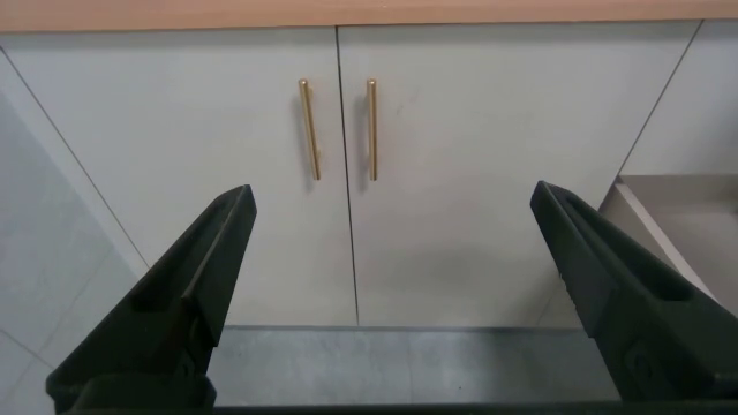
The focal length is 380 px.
the spot at <420, 136> z distance from camera = 50.3cm.
the spot at <108, 34> z distance from camera = 41.0cm.
the spot at <91, 244> z distance from camera = 60.2cm.
the spot at <373, 246> z distance from camera = 65.9cm.
the spot at <450, 113> z distance from camera = 47.9cm.
